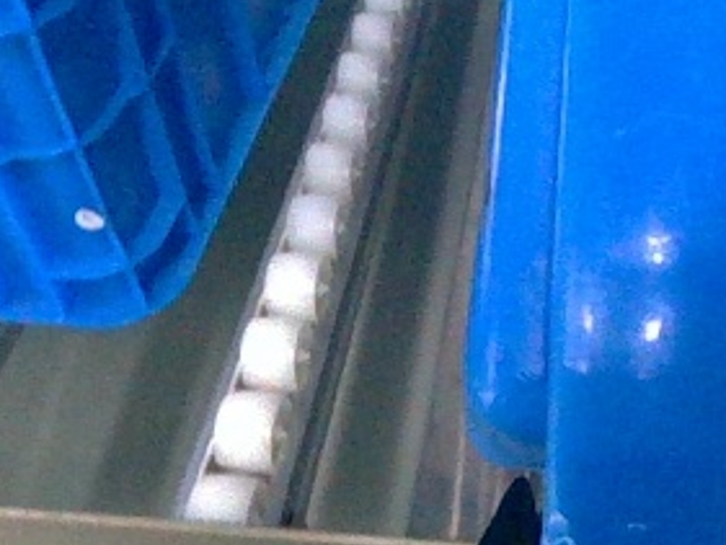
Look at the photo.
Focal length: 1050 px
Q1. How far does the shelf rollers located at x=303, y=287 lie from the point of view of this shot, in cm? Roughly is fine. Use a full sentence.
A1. The shelf rollers located at x=303, y=287 appears at a camera distance of 44 centimetres.

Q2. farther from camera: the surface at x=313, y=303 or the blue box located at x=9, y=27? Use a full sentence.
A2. Measured from the camera, the farther of the surface at x=313, y=303 and the blue box located at x=9, y=27 is the surface at x=313, y=303.

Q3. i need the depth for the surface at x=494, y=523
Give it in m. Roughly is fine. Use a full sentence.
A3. The estimated depth of the surface at x=494, y=523 from the camera is 0.09 metres.

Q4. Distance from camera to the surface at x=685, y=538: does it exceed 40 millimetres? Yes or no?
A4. yes

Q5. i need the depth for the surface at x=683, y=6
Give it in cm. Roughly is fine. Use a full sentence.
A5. The surface at x=683, y=6 has a depth from the camera of 7 centimetres.

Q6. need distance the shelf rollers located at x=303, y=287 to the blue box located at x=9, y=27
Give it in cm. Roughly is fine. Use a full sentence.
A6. The shelf rollers located at x=303, y=287 and the blue box located at x=9, y=27 sit about 16 centimetres from each other.

